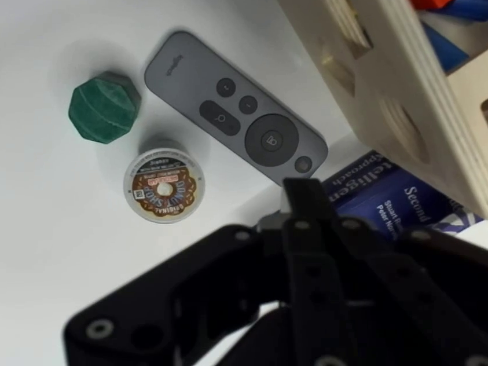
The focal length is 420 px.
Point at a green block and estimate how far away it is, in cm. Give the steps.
Pixel: (104, 103)
Edge pixels: (89, 80), (120, 136)
Span in the image = sqrt((120 - 89)**2 + (136 - 80)**2) = 64 px
Actual span ~ 3.7 cm
Depth = focal length * actual span / span in the image = 420 * 3.7 / 64 = 24.3 cm
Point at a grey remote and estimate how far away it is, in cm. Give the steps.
Pixel: (191, 78)
Edge pixels: (158, 52), (313, 171)
Span in the image = sqrt((313 - 158)**2 + (171 - 52)**2) = 195 px
Actual span ~ 13.9 cm
Depth = focal length * actual span / span in the image = 420 * 13.9 / 195 = 29.9 cm
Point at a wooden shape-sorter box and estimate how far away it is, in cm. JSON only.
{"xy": [420, 112], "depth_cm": 17.8}
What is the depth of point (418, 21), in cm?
15.3
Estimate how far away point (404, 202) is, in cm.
28.6
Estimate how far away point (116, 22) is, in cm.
27.6
